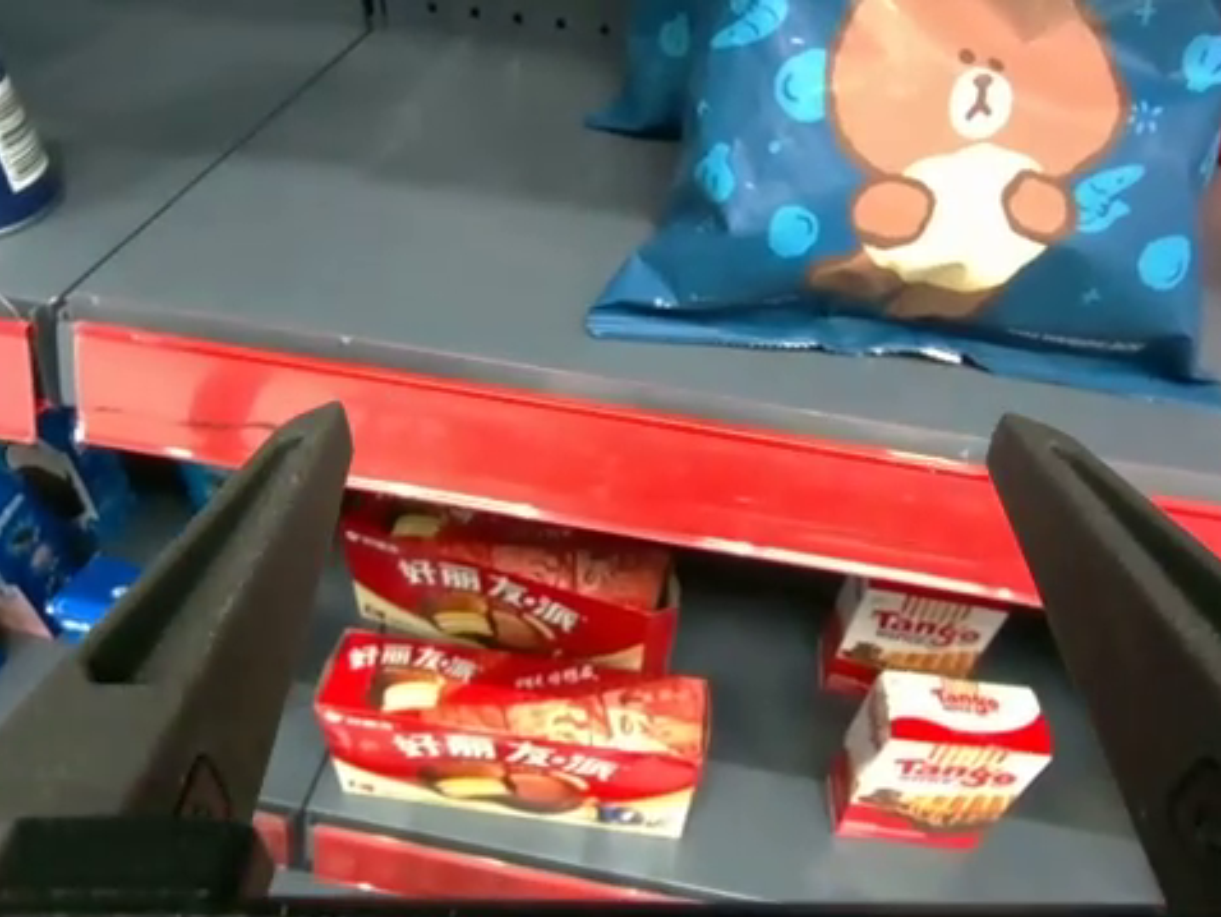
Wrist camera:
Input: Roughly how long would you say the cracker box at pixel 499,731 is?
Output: Around 239mm.
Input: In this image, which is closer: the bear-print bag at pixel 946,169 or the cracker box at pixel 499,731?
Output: The bear-print bag.
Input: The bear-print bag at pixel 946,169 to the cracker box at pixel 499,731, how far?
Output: Around 405mm.
